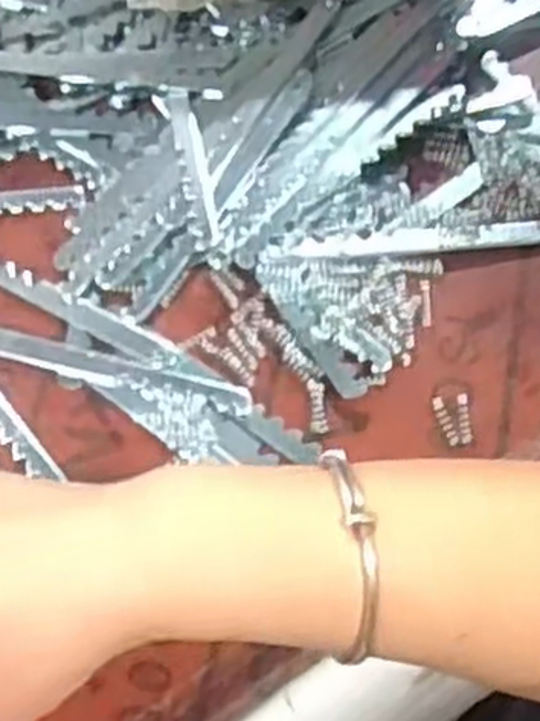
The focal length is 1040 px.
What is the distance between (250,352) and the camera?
48.8 centimetres

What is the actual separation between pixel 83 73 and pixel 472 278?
0.240 metres

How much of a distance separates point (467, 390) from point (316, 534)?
0.165 meters

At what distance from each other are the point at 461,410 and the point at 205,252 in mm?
142

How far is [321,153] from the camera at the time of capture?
505 millimetres

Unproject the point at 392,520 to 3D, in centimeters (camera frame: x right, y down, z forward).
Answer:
(3.8, 4.9, 31.8)

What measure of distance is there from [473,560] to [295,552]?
55 millimetres

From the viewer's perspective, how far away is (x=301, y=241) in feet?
1.631

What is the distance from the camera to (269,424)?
47.4 centimetres

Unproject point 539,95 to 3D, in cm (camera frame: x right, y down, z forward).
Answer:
(13.5, -13.4, 51.0)

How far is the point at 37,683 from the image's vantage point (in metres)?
0.343

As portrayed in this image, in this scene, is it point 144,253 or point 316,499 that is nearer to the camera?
point 316,499

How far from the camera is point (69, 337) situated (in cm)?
51.0

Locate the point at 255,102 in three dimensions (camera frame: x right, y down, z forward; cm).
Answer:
(-0.7, -13.0, 52.1)

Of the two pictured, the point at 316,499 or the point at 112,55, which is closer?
the point at 316,499

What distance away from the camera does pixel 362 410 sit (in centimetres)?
46.8

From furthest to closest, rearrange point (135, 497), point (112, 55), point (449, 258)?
point (112, 55) > point (449, 258) > point (135, 497)

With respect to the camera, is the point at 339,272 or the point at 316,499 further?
the point at 339,272

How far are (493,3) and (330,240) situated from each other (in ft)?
0.518

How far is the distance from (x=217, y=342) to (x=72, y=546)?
0.172 meters

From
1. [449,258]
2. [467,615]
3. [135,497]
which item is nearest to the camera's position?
[467,615]

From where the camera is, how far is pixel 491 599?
0.306 metres

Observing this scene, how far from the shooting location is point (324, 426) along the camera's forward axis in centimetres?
46.9
